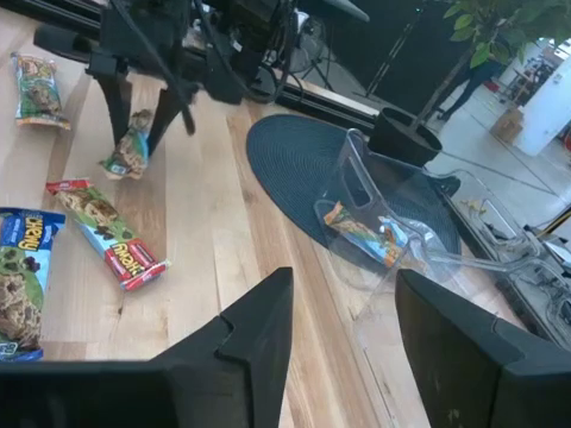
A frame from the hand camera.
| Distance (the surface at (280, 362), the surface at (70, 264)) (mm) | 268 |
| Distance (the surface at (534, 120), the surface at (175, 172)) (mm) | 5190 |
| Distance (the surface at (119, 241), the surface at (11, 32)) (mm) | 375 |
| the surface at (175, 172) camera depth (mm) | 435 |
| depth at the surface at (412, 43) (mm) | 3516 |
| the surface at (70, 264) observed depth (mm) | 298 |
